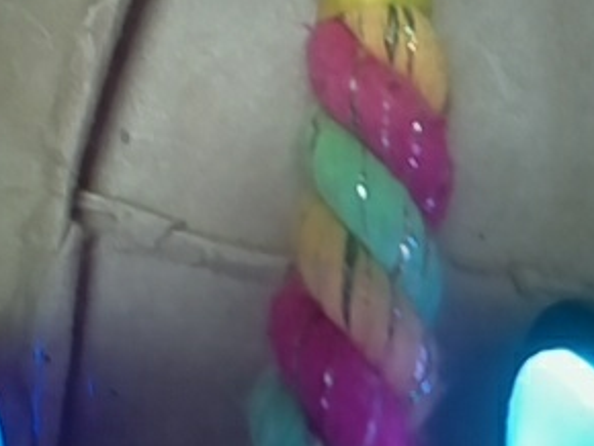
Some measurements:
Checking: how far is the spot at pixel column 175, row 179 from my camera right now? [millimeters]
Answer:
Estimated at 86 millimeters.
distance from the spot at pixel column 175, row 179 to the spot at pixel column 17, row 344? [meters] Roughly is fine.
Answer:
Close to 0.03 meters.
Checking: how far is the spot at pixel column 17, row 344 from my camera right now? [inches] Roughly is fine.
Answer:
I'd estimate 3 inches.
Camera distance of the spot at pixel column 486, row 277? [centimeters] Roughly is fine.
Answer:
Maybe 9 centimeters.
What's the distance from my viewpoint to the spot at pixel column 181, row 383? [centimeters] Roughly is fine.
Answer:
9 centimeters or so.
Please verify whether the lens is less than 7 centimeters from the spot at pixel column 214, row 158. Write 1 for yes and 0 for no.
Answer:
0
